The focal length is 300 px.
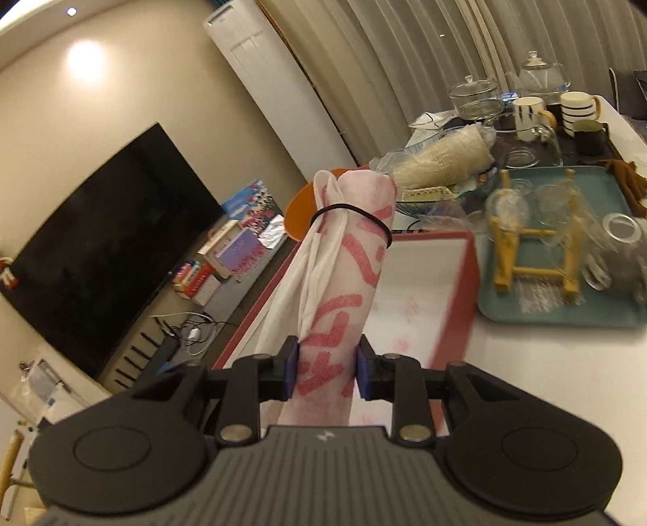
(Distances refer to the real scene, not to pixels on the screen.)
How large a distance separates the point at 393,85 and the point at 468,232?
211.6 centimetres

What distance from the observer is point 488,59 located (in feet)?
4.028

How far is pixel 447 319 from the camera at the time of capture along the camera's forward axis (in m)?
0.246

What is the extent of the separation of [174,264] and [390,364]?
5.606 ft

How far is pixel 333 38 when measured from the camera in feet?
5.544

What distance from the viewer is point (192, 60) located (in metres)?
1.548

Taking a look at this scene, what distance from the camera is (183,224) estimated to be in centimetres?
158.6

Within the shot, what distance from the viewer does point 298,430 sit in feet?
0.197

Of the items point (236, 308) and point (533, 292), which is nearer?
point (533, 292)

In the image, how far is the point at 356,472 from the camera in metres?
0.048

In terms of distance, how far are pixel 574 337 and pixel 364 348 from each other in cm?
27.3

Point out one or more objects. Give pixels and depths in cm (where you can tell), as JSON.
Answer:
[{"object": "open red box", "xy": [425, 292]}, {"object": "black elastic band", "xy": [364, 213]}, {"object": "shopping bag", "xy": [344, 283], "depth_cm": 12.0}, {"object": "teal tray", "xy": [567, 306], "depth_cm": 25.8}]

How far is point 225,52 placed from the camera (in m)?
1.548

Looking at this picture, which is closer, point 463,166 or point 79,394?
point 463,166

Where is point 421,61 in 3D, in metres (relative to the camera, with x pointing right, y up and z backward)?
(0.656, 1.507, -1.582)

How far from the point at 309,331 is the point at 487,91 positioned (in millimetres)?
791

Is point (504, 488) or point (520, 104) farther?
point (520, 104)

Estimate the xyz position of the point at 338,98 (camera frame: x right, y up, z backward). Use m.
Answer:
(0.103, 1.456, -2.076)
